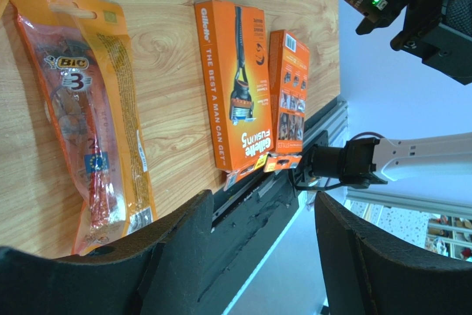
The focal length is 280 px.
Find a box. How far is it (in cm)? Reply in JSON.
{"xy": [230, 23], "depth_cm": 29.3}
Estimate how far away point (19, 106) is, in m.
0.167
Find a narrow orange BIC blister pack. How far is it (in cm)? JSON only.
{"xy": [75, 35], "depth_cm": 18.1}
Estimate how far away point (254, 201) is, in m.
0.414
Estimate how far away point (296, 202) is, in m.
0.543
